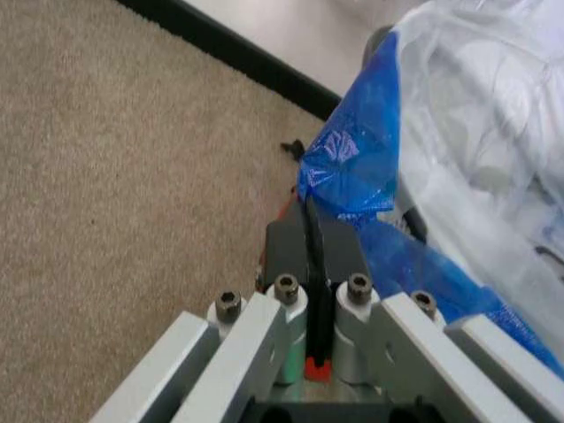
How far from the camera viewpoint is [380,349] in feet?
0.254

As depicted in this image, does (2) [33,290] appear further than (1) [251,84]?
No

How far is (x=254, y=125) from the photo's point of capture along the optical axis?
500mm

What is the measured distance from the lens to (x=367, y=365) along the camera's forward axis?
0.085m

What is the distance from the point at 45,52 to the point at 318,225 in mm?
448

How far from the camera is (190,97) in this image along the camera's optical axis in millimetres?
458

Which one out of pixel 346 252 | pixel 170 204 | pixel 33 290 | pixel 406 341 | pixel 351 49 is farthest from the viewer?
pixel 351 49

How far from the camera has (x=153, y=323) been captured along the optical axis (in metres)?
0.322

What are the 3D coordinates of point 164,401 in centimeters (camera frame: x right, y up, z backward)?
(-2.5, -3.0, -6.1)

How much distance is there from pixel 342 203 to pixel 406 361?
0.072m

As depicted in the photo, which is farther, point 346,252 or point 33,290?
point 33,290

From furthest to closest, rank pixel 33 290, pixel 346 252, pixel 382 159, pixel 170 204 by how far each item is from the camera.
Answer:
pixel 170 204, pixel 33 290, pixel 382 159, pixel 346 252

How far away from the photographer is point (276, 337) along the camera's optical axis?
0.252 ft

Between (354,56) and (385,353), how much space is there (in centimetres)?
48.9

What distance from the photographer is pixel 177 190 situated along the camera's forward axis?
1.292 ft

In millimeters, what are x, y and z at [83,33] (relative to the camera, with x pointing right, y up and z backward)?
(-286, 193, -410)

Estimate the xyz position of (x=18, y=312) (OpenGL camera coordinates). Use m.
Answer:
(-0.255, -0.073, -0.274)

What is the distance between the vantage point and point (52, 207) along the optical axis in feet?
1.049

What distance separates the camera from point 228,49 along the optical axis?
0.496 metres

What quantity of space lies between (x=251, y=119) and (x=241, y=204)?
132 millimetres

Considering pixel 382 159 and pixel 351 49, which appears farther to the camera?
pixel 351 49

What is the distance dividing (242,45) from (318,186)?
16.49 inches

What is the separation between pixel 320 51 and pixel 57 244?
16.91 inches
